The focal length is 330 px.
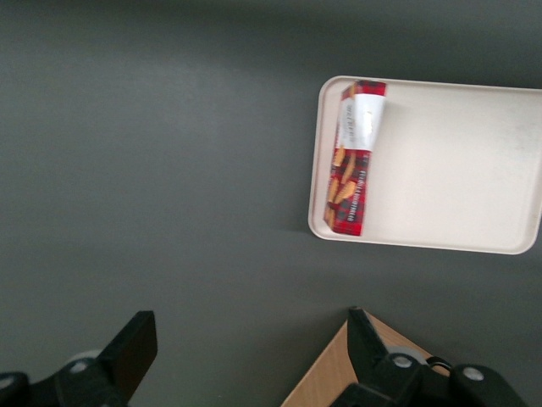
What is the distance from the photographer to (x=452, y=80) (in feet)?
1.690

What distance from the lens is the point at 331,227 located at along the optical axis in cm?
47.5

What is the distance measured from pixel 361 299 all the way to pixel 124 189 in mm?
461

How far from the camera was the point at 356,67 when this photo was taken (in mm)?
520

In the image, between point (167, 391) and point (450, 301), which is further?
point (167, 391)

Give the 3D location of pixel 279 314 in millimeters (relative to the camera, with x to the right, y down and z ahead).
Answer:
(10, 193, 596)

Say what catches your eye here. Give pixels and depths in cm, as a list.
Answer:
- red cookie box (353, 162): 45.6 cm
- tray (457, 170): 53.7 cm

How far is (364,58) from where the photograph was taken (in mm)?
517

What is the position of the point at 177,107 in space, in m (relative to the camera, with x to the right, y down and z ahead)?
(-0.160, -0.167, 0.545)

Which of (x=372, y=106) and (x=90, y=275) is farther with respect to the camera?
(x=90, y=275)

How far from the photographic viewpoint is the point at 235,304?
23.53 inches

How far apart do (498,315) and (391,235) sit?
0.787 feet

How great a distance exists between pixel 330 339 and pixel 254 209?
0.277m

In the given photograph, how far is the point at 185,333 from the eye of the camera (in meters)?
0.613

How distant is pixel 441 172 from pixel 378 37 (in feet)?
0.782

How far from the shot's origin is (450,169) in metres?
0.537

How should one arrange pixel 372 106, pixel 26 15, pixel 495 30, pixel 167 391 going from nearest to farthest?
pixel 372 106
pixel 495 30
pixel 26 15
pixel 167 391

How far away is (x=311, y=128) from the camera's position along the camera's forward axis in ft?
1.772
